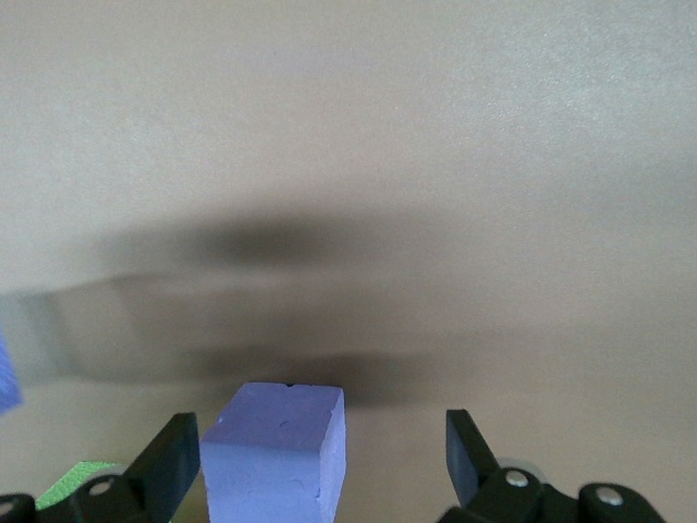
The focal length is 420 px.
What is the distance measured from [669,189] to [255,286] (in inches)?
8.41

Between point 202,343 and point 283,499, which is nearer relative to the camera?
point 283,499

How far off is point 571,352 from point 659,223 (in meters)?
0.076

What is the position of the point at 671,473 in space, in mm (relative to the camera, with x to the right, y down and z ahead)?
(174, 114, 227)

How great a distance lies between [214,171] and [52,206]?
10.6 cm

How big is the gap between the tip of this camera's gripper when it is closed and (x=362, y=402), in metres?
0.086

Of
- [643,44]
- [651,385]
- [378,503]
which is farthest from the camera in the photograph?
[378,503]

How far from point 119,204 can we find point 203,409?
134 millimetres

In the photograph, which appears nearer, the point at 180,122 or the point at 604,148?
the point at 604,148

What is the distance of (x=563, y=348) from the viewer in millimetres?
220

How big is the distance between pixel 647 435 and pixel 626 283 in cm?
8.6

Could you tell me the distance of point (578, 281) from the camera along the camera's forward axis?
0.695ft

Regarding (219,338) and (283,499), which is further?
(219,338)

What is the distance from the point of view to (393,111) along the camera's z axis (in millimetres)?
207

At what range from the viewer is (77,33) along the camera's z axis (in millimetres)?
223

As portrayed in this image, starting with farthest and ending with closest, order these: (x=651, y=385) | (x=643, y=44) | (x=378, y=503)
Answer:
(x=378, y=503) > (x=651, y=385) > (x=643, y=44)

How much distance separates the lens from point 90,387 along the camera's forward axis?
0.892 feet

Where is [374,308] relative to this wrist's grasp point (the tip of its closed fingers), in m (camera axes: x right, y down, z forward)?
(0.023, -0.035, 0.067)

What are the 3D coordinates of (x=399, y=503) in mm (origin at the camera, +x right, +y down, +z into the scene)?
(30, 148, 258)

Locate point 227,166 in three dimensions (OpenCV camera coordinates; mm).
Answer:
(-67, -52, 226)

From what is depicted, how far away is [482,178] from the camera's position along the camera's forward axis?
208 mm

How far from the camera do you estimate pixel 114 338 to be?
0.856ft

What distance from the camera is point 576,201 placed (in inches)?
8.01

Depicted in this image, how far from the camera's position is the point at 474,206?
0.211 metres

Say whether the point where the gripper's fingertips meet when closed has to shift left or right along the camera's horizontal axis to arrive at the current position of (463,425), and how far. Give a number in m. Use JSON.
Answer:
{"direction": "right", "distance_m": 0.047}

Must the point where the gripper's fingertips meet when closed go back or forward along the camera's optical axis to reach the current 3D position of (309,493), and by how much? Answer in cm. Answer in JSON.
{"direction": "forward", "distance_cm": 3.2}

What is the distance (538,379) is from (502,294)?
52mm
